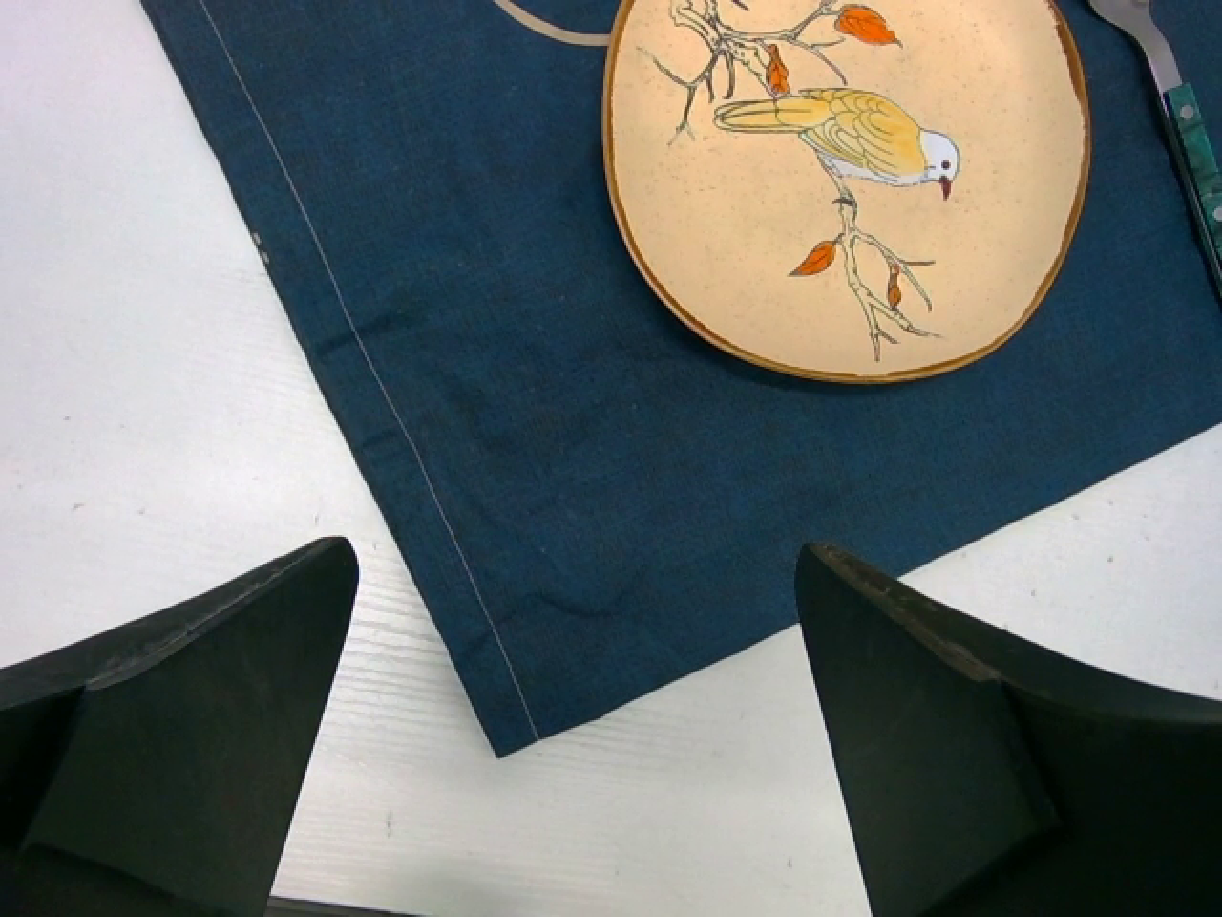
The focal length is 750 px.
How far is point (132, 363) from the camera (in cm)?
28.2
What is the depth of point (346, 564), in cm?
14.7
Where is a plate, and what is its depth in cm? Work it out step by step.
Location: (846, 182)
Edge pixels: (610, 191), (1083, 191)
Apparent size = 1083 - 610 = 473 px
True size ≈ 19.0 cm
Distance from the camera = focal length × true size / apparent size = 750 × 19.0 / 473 = 30.1 cm
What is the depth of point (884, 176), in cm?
30.3
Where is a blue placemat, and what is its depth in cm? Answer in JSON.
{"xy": [600, 488], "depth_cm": 29.7}
